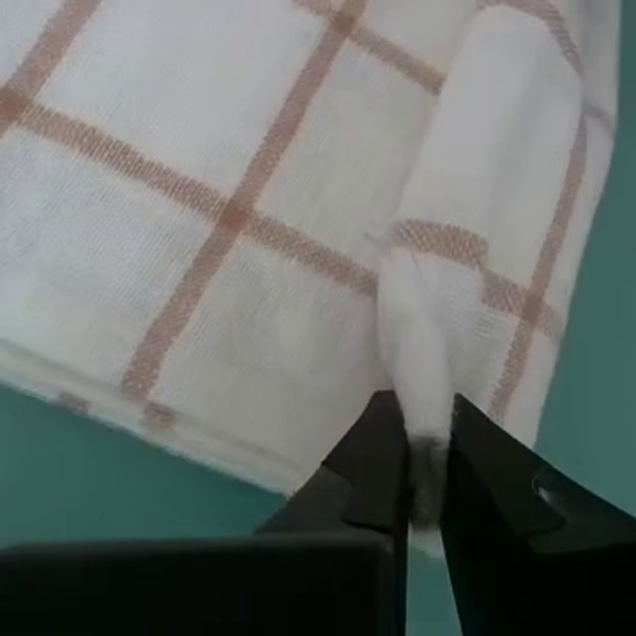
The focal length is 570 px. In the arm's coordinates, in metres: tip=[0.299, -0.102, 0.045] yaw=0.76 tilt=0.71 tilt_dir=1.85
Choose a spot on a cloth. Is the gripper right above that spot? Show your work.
Cloth: at (133, 188)
Spot straight below the gripper: (363, 435)
Offset right in the image ≈ -0.056 m
Offset up in the image ≈ 0.052 m
Image right, in the arm's axes = (cos(yaw), sin(yaw)) = (cos(0.76), sin(0.76)) = (0.725, 0.689)
Image up, in the arm's axes = (-sin(yaw), cos(yaw)) = (-0.689, 0.725)
Move = offset right × image right + offset up × image up = -0.056 × (0.725, 0.689) + 0.052 × (-0.689, 0.725) = (-0.076, -0.001) m
Target = tip + move = (0.299, -0.102) + (-0.076, -0.001) = (0.223, -0.103) m
Distance to move = √((-0.076)² + (-0.001)²) = 0.076 m
Lined up (within 0.02 m)? 0.076 ≥ 0.02, so no
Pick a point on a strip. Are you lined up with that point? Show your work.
Strip: at (172, 320)
Spot straight below the gripper: (363, 435)
Offset right in the image ≈ -0.045 m
Offset up in the image ≈ 0.024 m
Image right, in the arm's axes = (cos(yaw), sin(yaw)) = (cos(0.76), sin(0.76)) = (0.725, 0.689)
Image up, in the arm's axes = (-sin(yaw), cos(yaw)) = (-0.689, 0.725)
Move = offset right × image right + offset up × image up = -0.045 × (0.725, 0.689) + 0.024 × (-0.689, 0.725) = (-0.049, -0.014) m
Target = tip + move = (0.299, -0.102) + (-0.049, -0.014) = (0.250, -0.116) m
Distance to move = √((-0.049)² + (-0.014)²) = 0.051 m
Lined up (within 0.02 m)? 0.051 ≥ 0.02, so no
